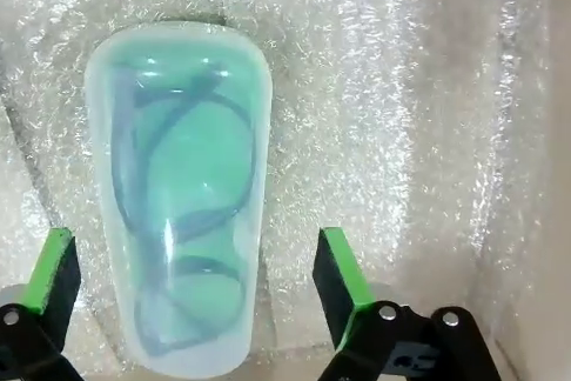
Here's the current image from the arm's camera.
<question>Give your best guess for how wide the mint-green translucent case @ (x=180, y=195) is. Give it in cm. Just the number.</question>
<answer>6.4</answer>
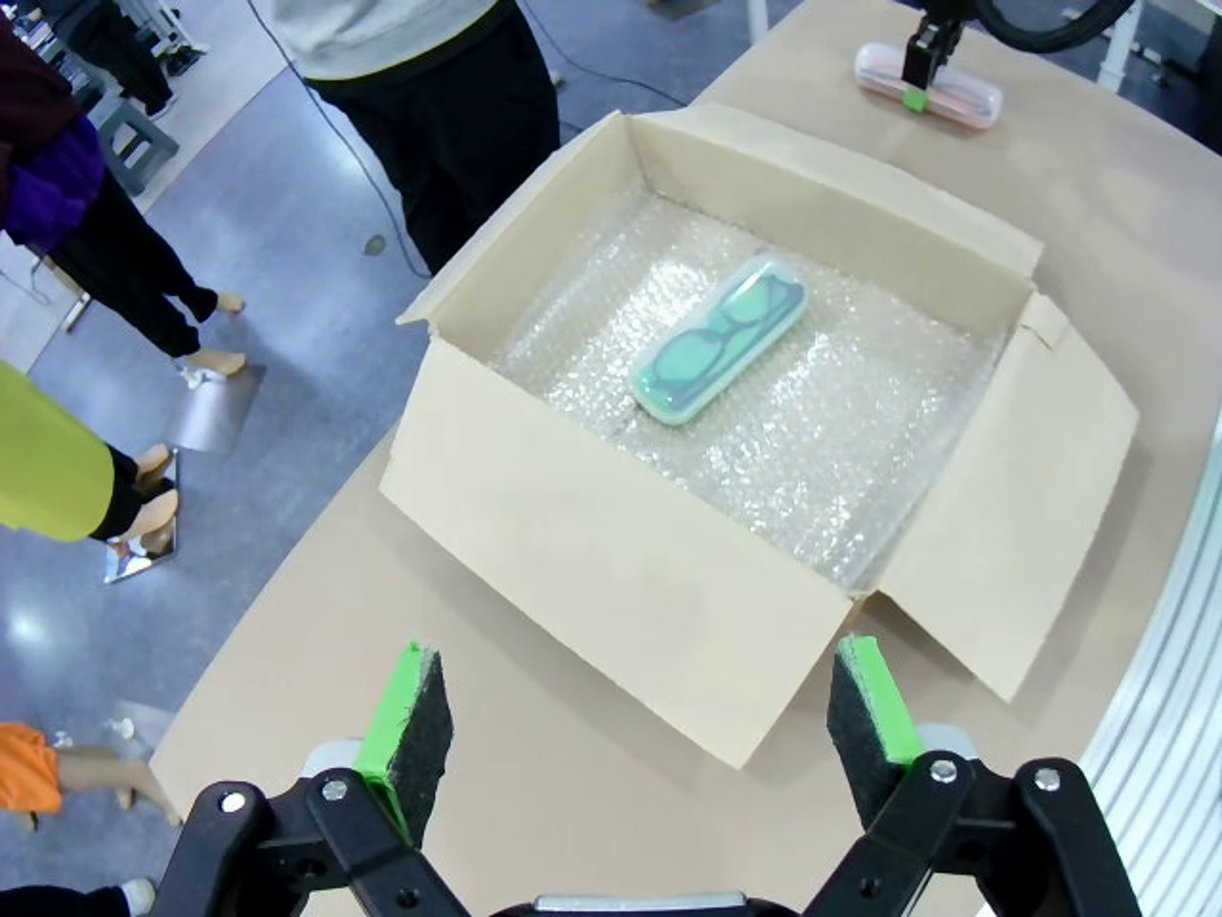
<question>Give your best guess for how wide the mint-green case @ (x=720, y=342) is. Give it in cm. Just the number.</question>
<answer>5.7</answer>
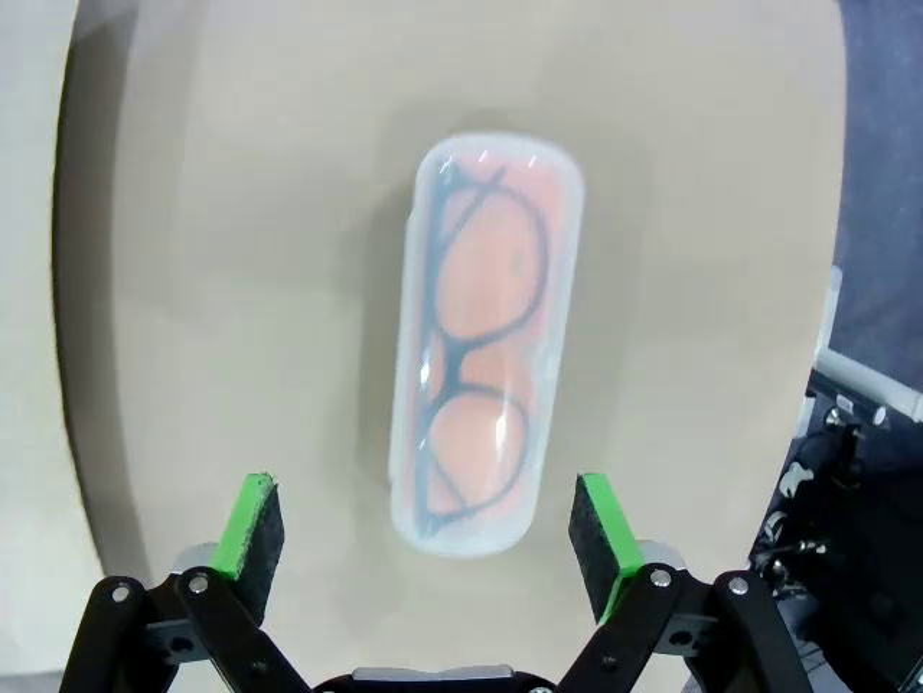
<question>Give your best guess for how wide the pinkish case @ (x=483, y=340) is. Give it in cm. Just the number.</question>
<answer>6.4</answer>
